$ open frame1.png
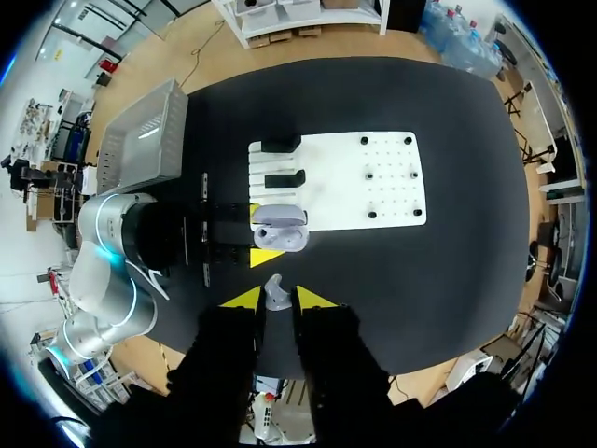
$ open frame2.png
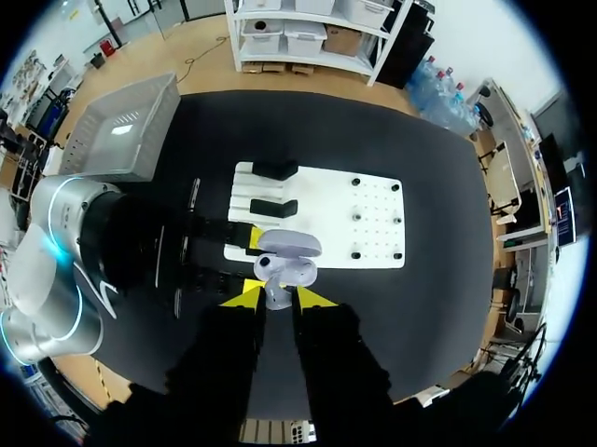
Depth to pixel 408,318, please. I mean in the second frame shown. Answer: Around 10.8 inches.
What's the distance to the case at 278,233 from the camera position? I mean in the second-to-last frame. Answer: 7.0 inches.
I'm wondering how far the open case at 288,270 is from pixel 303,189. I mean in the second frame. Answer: It comes to 7.2 inches.
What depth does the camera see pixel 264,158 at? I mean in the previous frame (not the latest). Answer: Maybe 12.8 inches.
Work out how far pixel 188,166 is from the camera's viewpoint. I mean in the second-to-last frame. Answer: 14.6 inches from the camera.
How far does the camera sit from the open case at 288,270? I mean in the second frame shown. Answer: 5.6 inches or so.
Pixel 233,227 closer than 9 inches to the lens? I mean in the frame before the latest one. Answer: No
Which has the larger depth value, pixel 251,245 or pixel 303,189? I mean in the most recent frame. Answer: My answer is pixel 303,189.
